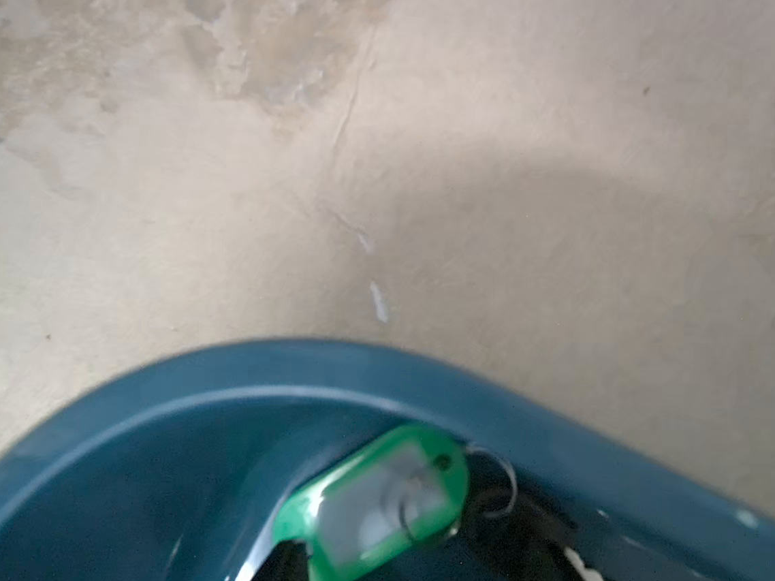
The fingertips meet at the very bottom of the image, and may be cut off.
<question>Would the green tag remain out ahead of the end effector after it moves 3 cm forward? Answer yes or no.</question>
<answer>No.</answer>
